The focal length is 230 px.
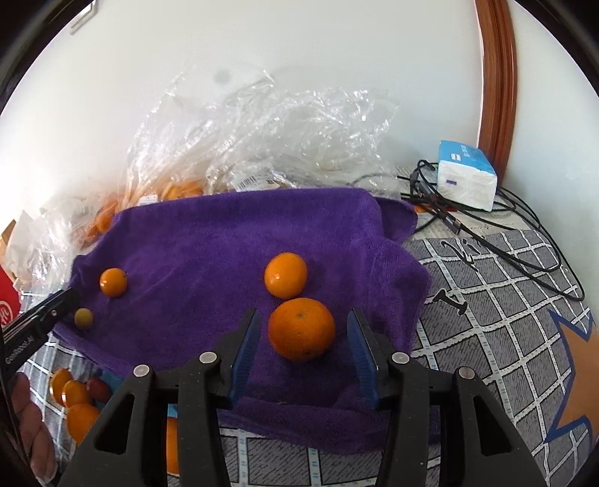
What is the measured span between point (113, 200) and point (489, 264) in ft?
1.87

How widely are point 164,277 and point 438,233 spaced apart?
289 millimetres

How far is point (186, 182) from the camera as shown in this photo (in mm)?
302

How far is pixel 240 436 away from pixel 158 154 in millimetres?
386

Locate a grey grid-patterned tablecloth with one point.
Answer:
(505, 284)

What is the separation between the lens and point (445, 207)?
9.94 inches

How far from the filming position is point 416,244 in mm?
205

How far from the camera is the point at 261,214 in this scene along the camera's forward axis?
24.4cm

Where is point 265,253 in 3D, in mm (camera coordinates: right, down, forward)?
(-36, -2, 215)

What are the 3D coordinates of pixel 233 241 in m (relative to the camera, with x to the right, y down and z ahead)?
(-0.073, -0.014, 0.233)

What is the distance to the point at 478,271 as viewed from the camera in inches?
6.86

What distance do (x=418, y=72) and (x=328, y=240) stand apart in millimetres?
351

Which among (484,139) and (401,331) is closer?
(401,331)

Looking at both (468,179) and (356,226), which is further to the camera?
(468,179)

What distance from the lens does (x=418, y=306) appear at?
0.14 m

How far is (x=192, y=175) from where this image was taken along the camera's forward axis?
309 millimetres

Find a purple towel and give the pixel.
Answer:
(232, 239)

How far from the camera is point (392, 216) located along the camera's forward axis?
0.22 metres

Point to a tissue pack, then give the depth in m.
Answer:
[466, 175], 0.234 m
